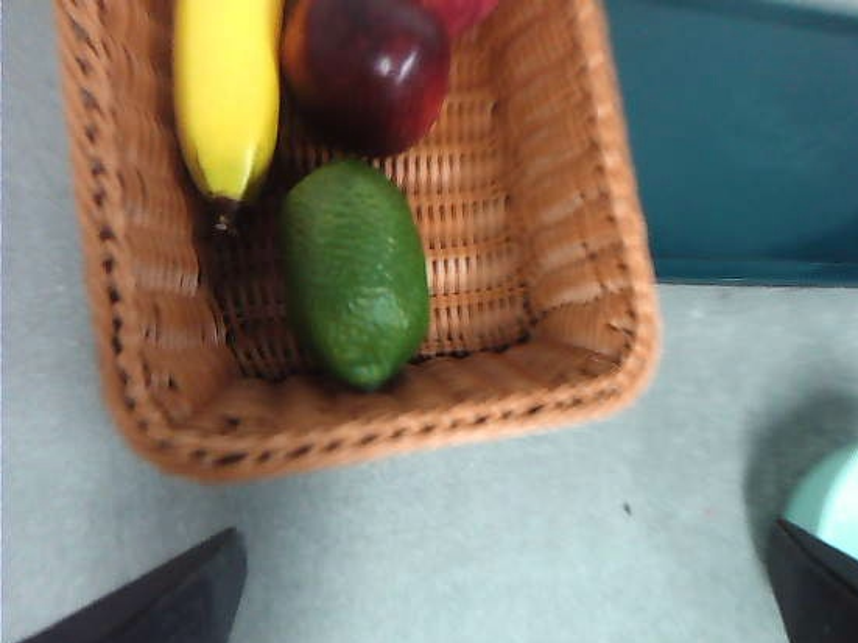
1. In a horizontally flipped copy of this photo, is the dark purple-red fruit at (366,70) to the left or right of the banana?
left
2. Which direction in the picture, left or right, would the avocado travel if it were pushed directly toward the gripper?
right
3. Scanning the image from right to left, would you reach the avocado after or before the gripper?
after
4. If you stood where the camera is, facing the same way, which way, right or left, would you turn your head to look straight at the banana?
left
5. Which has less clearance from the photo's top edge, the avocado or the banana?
the banana
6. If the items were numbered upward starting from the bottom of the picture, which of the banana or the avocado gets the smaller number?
the avocado
